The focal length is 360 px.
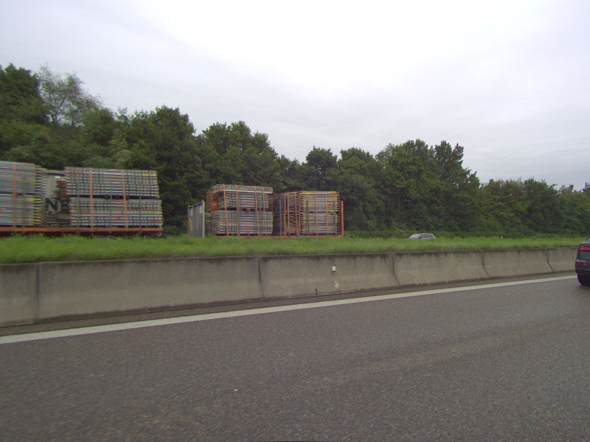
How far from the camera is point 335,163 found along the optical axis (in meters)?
49.9

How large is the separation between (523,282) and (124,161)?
30807 mm

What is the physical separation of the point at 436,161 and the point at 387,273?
194 feet

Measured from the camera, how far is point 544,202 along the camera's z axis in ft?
228

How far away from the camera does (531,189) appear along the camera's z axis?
7057cm

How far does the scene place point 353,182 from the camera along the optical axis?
4763 centimetres

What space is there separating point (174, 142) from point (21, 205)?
80.0 ft

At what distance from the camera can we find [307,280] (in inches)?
294

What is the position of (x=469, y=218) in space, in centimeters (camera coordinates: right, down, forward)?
(2775, -35, 5761)

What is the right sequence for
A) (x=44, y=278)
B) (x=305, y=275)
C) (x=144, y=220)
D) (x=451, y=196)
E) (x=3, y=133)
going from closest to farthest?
(x=44, y=278)
(x=305, y=275)
(x=144, y=220)
(x=3, y=133)
(x=451, y=196)

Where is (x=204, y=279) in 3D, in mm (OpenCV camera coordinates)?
(-1616, 992, 6451)

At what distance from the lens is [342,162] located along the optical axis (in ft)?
169

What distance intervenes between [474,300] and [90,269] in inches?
267

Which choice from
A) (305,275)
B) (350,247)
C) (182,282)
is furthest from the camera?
(350,247)

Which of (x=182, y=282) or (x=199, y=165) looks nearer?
(x=182, y=282)

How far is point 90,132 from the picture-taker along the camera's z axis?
3529cm

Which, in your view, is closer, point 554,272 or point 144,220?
point 554,272

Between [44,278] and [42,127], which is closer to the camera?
[44,278]

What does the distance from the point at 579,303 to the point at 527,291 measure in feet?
3.30

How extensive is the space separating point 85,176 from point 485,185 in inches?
2864

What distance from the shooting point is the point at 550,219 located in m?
71.4

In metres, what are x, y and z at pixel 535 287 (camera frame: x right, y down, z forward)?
(5.67, 1.51, 8.50)

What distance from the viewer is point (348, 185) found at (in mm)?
47799
